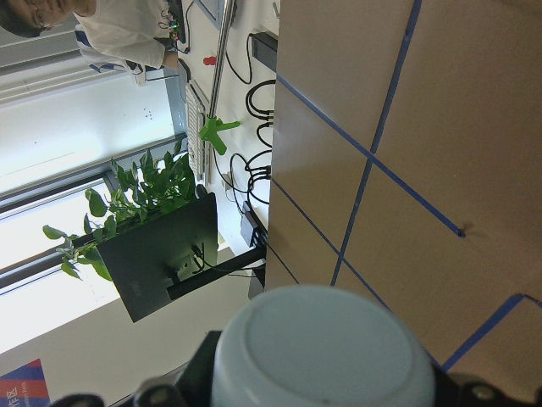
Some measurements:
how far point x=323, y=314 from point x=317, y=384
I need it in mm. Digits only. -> 26
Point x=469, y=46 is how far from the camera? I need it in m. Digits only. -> 0.362
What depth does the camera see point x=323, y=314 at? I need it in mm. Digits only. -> 127
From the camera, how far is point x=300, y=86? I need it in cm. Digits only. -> 62.2
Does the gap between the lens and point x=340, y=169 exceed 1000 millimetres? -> Nope.
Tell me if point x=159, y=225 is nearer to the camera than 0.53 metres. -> Nope.
